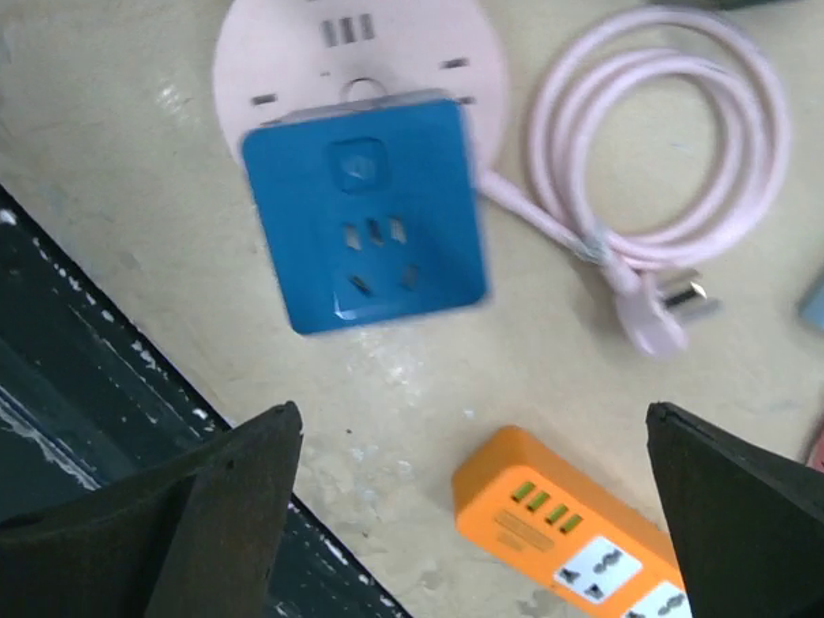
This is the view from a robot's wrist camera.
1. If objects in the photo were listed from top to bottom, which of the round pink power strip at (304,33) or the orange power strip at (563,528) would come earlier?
the round pink power strip
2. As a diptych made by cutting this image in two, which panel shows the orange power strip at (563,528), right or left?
right
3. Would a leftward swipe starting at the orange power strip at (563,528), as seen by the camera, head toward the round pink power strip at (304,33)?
yes
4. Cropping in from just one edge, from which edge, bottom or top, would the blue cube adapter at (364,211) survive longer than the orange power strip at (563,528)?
bottom
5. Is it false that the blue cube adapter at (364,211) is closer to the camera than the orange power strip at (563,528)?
no
